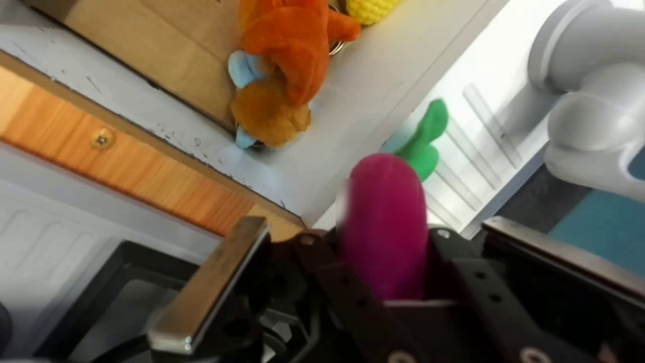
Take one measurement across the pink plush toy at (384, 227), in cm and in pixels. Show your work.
Physical size ≈ 3.0 cm
Endpoints: (341, 227), (427, 227)
Size in pixels = 427 - 341 = 86 px
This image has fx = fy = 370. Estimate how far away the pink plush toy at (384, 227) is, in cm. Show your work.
Distance = focal length · physical size / size in pixels = 370 · 3.0 / 86 = 12.9 cm
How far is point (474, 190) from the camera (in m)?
0.234
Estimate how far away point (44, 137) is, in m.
0.119
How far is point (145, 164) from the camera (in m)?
0.136
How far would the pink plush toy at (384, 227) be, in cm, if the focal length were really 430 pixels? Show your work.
Distance = focal length · physical size / size in pixels = 430 · 3.0 / 86 = 15.0 cm
